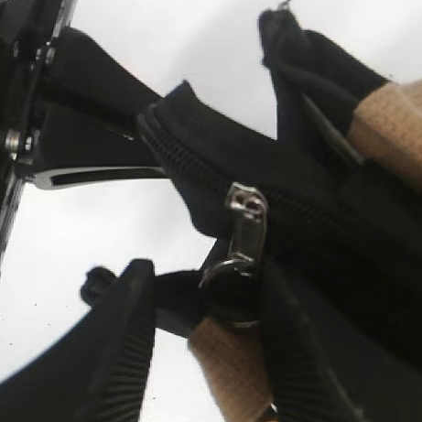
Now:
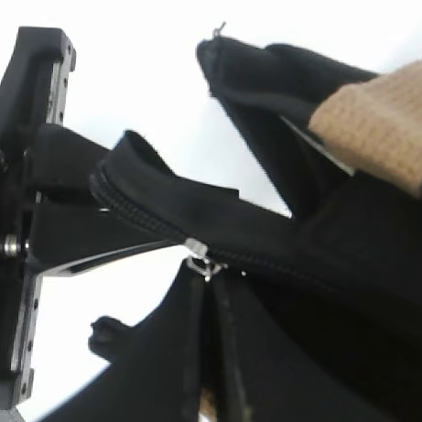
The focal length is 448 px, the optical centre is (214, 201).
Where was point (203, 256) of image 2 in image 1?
moved
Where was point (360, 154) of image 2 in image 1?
[395, 143]
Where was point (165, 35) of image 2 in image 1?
out of view
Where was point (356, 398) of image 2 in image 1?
on the gripper
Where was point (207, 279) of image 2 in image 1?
moved
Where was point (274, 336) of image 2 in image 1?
on the gripper
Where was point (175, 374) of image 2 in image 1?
on the gripper
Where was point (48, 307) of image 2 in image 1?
out of view
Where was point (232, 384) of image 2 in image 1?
on the gripper
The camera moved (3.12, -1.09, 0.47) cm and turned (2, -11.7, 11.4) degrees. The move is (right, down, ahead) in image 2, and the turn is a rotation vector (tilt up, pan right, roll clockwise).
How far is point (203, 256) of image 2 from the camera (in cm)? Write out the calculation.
Match in image 1: it moved, so can't triangulate
Depth by eye ≈ 10.1 cm
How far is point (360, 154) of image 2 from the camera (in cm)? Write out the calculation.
Match in image 1: (395, 143)
Lens distortion: small
Corrected for the turn = (395, 143) rotated by (-2, 11.7, -11.4) degrees = (495, 105)
Parallax in x = 495 - 360 = 135 px
Pixels from centre = 495 - 214 = 281 px
Depth = (focal length · move right - pixels from centre · move ahead) / parallax = (448 · 3.12 - 281 · 0.47) / 135 = (1397.76 - 132.07) / 135 = 1265.69 / 135 = 9.4 cm
